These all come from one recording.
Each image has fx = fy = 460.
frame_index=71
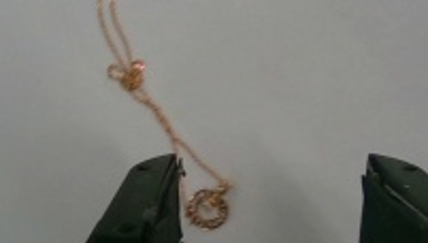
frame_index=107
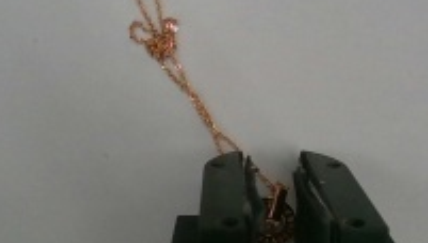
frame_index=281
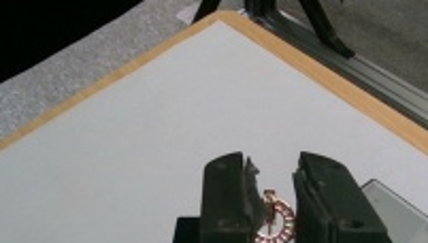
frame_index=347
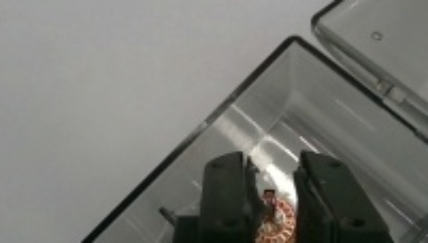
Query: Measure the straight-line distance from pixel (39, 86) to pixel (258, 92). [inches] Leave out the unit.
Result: 4
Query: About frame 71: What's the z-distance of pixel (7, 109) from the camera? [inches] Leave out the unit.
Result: 6
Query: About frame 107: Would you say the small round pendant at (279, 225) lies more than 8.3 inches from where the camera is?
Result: no
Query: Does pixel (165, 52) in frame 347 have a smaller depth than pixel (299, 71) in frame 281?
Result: yes
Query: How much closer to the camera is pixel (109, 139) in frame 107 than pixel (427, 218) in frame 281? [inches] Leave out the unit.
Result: 9
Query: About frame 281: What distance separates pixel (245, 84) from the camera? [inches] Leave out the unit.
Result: 19
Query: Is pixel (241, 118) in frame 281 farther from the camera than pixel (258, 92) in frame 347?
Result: yes
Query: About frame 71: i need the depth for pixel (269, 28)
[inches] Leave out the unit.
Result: 6
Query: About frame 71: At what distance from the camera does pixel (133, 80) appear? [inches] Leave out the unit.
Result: 6
